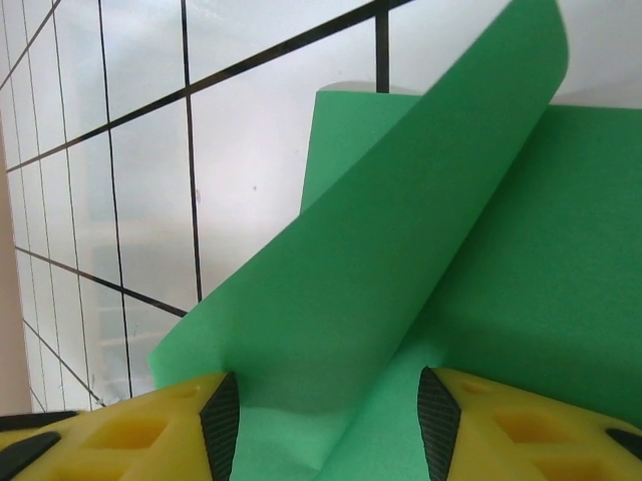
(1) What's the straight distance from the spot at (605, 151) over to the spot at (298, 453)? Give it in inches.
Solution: Measured in 3D, the distance from the spot at (605, 151) to the spot at (298, 453) is 4.1 inches.
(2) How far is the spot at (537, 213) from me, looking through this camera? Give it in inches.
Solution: From the viewpoint of this photo, the spot at (537, 213) is 3.0 inches away.
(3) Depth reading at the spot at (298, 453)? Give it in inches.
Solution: From where the picture was taken, the spot at (298, 453) is about 4.4 inches away.
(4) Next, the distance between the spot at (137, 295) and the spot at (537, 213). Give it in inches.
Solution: A string stretched from the spot at (137, 295) to the spot at (537, 213) would measure 8.5 inches.
